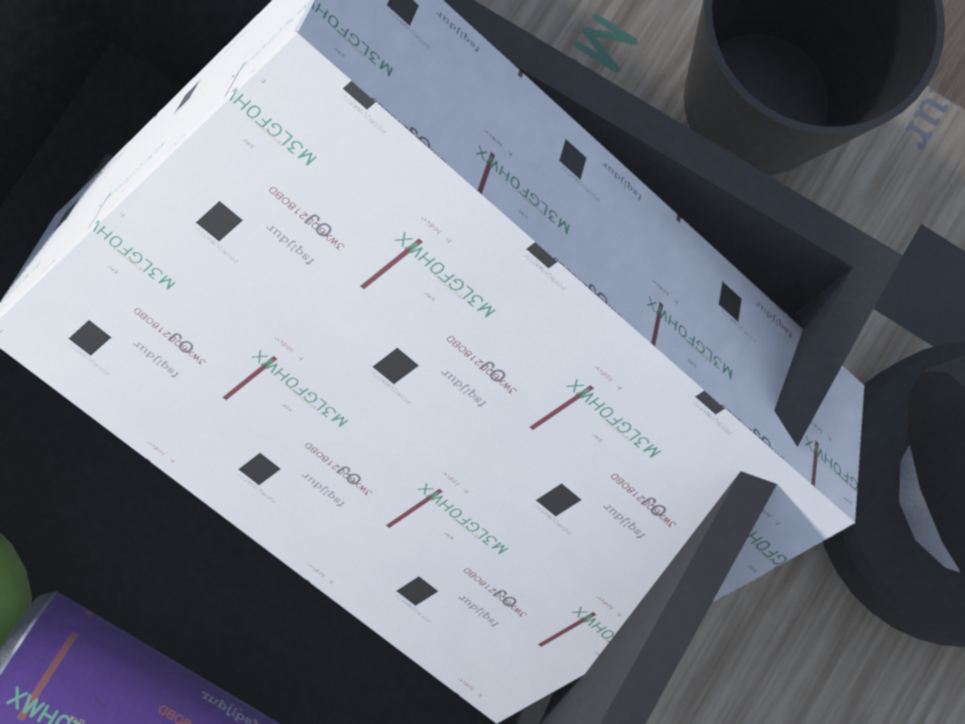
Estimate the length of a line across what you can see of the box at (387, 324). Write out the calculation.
Real size ≈ 20.6 cm
Edges: (157, 114), (659, 574)
Size in pixels = √((659 - 157)² + (574 - 114)²) = 681 px
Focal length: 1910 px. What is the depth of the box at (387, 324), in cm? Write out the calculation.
Depth = focal length × real size / size in pixels = 1910 × 20.6 / 681 = 57.8 cm
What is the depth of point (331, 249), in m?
0.53
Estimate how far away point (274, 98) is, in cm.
50.1
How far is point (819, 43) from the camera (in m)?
0.80
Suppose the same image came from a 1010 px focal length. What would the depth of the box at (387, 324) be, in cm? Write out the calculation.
Depth = focal length × real size / size in pixels = 1010 × 20.6 / 681 = 30.6 cm
